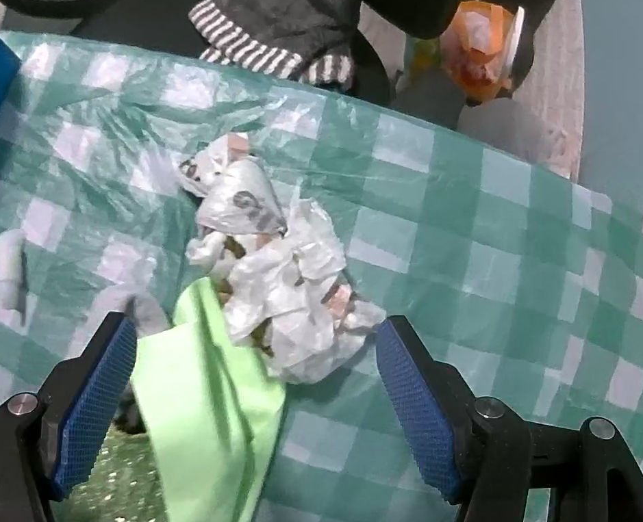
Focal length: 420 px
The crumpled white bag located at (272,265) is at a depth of 19.2 centimetres.
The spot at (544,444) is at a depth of 7.7 centimetres.
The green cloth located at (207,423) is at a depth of 17.9 centimetres.
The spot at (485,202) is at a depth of 24.4 centimetres.
